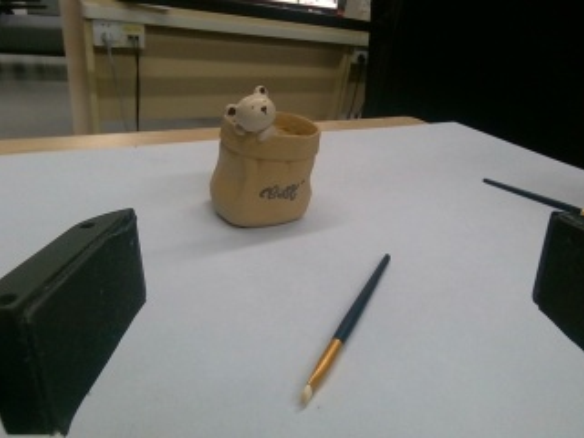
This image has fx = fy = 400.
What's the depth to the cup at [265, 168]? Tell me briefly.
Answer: About 29.2 cm.
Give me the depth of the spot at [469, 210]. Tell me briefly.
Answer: Maybe 40.9 cm.
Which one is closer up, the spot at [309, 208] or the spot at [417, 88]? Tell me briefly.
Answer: Going with the spot at [309, 208].
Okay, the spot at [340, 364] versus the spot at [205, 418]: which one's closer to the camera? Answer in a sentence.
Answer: It looks like the spot at [205, 418] is nearer.
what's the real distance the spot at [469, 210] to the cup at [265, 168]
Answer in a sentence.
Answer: It's about 23.8 cm.
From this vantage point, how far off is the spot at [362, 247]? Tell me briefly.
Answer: Close to 31.6 cm.
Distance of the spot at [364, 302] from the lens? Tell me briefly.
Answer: Roughly 25.1 cm from the viewpoint.
